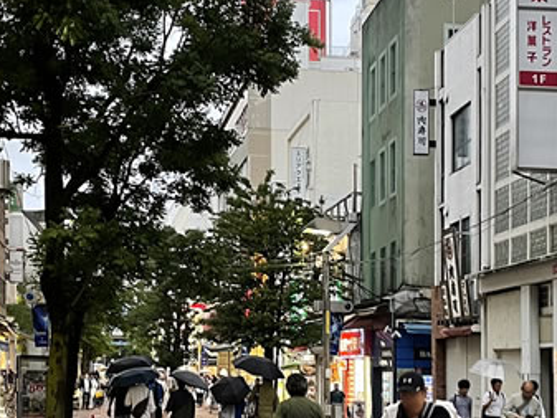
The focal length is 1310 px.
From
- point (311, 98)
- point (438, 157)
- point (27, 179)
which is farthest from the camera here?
point (311, 98)

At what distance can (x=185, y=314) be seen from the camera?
64.6 meters

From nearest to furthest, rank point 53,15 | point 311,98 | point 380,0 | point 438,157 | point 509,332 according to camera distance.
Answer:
point 53,15 → point 509,332 → point 438,157 → point 380,0 → point 311,98

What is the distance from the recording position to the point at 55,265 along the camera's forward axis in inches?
749

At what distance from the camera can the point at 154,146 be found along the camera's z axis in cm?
2039

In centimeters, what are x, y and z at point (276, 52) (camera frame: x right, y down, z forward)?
(-3, -244, 2057)

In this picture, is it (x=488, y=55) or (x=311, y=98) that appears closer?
(x=488, y=55)

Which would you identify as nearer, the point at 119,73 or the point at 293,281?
the point at 119,73

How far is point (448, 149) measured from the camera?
1453 inches

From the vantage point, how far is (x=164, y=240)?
20.4 m

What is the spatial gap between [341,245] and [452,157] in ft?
60.5

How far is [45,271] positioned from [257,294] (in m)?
23.2

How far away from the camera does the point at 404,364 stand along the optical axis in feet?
136

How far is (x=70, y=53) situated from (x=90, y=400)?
50195mm

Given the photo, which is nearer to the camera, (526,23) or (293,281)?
(526,23)

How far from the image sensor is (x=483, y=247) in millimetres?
32838

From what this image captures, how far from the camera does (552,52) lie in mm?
25079

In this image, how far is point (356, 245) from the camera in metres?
50.5

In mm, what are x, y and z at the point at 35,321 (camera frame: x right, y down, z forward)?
(-6771, 3131, 36406)

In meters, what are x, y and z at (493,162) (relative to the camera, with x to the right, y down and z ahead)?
(5.19, -1.11, 31.98)

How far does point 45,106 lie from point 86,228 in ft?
8.99

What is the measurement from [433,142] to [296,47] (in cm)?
1747

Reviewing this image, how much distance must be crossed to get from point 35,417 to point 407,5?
17.6 metres
